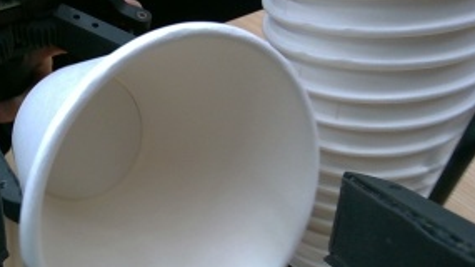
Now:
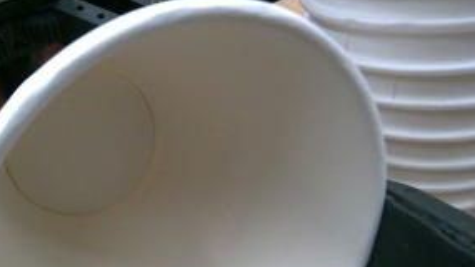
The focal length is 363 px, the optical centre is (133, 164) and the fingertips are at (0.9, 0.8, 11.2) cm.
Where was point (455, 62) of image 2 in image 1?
[382, 93]
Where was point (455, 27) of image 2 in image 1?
[382, 66]
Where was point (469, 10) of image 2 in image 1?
[391, 54]
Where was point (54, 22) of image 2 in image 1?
[52, 28]
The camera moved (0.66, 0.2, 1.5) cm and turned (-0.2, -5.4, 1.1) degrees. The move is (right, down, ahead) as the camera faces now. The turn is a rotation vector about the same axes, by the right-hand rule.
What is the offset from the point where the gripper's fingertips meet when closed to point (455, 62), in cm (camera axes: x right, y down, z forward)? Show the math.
Same point in image 1: (382, 93)
Lens distortion: small
Without the rotation = (382, 93) rotated by (0.2, 5.4, -1.1) degrees = (435, 81)
Parallax in x = 435 - 455 = -20 px
Pixels from centre = 435 - 133 = 302 px
Depth = (focal length * move right - pixels from centre * move ahead) / parallax = (363 * 0.66 - 302 * 1.5) / (-20) = (239.58 - 453) / (-20) = -213.42 / (-20) = 10.7 cm
Right of the camera = (x - centre x) * depth / focal length = (455 - 133) * 10.7 / 363 = 9.5 cm
Down from the camera = (y - centre y) * depth / focal length = (62 - 164) * 10.7 / 363 = -3.0 cm
Offset = (right, down, depth) - fingertips = (9.5, -3.0, 10.7) - (0.9, 0.8, 11.2) = (8.6, -3.8, -0.5) cm
Would the fingertips close on that exact spot? no
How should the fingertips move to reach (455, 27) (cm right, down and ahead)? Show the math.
Same point in image 1: (382, 66)
Lens distortion: small
Without the rotation = (382, 66) rotated by (0.2, 5.4, -1.1) degrees = (434, 52)
Parallax in y = 52 - 27 = 25 px
Pixels from centre = 52 - 164 = -112 px
Depth = (focal length * move down - pixels from centre * move ahead) / parallax = (363 * 0.2 - (-112) * 1.5) / 25 = (72.6 - (-168)) / 25 = 240.6 / 25 = 9.6 cm
Right of the camera = (x - centre x) * depth / focal length = (455 - 133) * 9.6 / 363 = 8.5 cm
Down from the camera = (y - centre y) * depth / focal length = (27 - 164) * 9.6 / 363 = -3.6 cm
Offset = (right, down, depth) - fingertips = (8.5, -3.6, 9.6) - (0.9, 0.8, 11.2) = (7.6, -4.4, -1.6) cm
Would the fingertips close on that exact spot? no
